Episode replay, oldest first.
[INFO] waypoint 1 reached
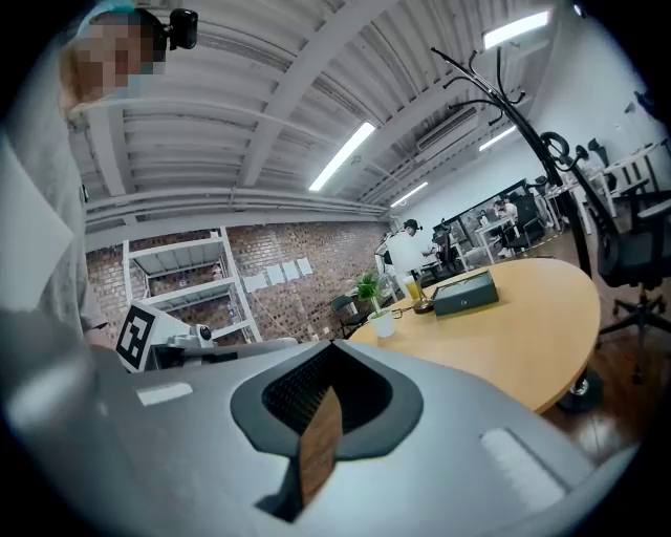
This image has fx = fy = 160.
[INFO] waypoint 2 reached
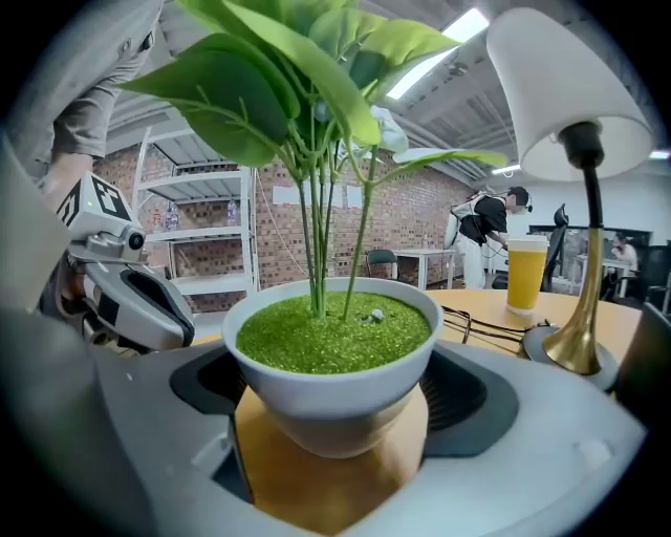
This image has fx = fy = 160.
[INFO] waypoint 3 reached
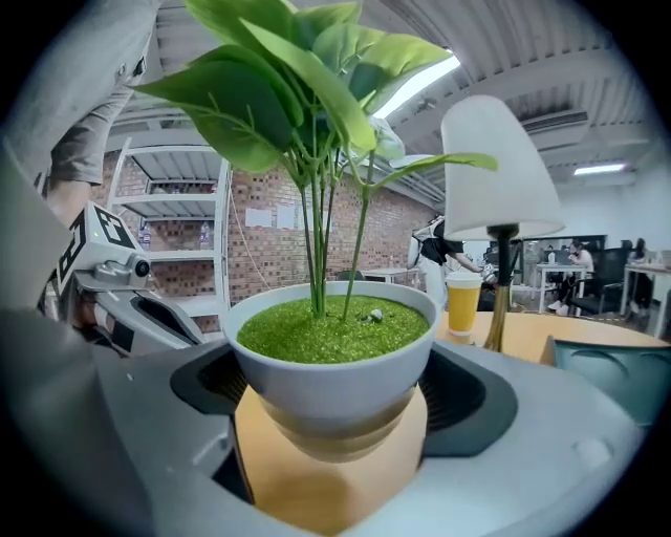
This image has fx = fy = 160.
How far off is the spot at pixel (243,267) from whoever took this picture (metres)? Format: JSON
{"result_m": 1.74}
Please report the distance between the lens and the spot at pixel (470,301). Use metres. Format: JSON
{"result_m": 0.29}
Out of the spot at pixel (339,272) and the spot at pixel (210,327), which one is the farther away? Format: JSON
{"result": "spot at pixel (339,272)"}
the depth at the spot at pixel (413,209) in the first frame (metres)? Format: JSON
{"result_m": 5.07}
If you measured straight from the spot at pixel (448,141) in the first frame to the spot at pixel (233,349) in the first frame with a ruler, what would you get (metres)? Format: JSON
{"result_m": 4.27}
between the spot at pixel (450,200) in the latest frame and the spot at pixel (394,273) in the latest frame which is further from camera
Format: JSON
{"result": "spot at pixel (394,273) in the latest frame"}
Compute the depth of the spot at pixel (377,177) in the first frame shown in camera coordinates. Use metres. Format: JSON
{"result_m": 3.74}
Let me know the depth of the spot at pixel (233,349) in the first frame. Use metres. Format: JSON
{"result_m": 0.11}
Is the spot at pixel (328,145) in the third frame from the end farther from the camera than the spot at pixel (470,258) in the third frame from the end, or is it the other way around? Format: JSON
{"result": "spot at pixel (470,258) in the third frame from the end"}
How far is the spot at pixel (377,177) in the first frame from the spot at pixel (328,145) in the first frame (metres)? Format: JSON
{"result_m": 1.97}
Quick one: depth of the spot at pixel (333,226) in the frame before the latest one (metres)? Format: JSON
{"result_m": 2.05}
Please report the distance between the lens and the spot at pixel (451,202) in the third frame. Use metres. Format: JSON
{"result_m": 0.16}
